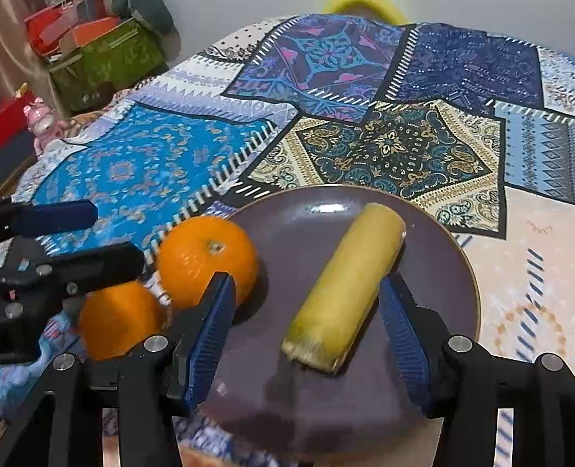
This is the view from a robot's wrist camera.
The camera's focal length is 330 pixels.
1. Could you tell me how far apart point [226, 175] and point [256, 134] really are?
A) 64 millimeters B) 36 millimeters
A
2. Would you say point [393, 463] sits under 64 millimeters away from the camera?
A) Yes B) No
B
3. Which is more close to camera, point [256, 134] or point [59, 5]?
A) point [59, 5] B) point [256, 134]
B
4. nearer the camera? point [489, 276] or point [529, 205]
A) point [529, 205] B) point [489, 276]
B
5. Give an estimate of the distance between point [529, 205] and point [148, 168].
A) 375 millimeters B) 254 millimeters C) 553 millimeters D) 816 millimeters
A
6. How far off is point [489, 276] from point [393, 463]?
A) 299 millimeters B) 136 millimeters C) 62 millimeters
B
